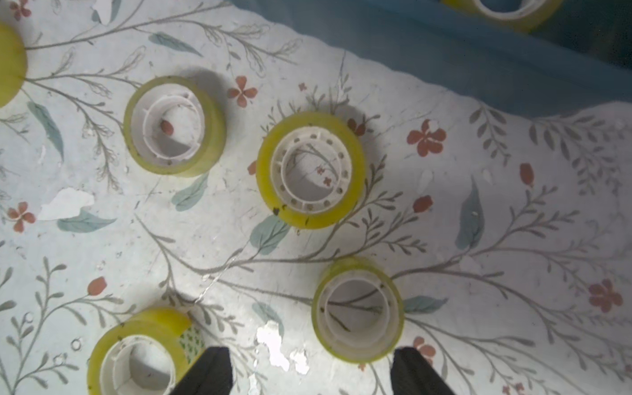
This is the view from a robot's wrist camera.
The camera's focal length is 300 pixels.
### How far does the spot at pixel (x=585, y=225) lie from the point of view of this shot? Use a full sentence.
The range from the camera to the spot at pixel (x=585, y=225) is 0.143 metres.

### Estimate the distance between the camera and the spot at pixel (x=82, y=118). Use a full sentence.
The spot at pixel (x=82, y=118) appears at a camera distance of 0.156 metres.

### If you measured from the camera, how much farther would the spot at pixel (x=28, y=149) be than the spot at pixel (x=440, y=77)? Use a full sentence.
Relative to the spot at pixel (x=440, y=77), the spot at pixel (x=28, y=149) is further back by 0.030 metres.

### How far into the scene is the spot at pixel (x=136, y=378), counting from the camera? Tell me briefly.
The depth of the spot at pixel (x=136, y=378) is 0.150 metres.

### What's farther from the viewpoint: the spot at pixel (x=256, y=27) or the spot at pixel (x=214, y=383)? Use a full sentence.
Between the spot at pixel (x=256, y=27) and the spot at pixel (x=214, y=383), the one lying at greater depth is the spot at pixel (x=256, y=27).

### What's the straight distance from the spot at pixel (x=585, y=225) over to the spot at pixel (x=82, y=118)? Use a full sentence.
Between the spot at pixel (x=585, y=225) and the spot at pixel (x=82, y=118), the distance is 0.255 metres.

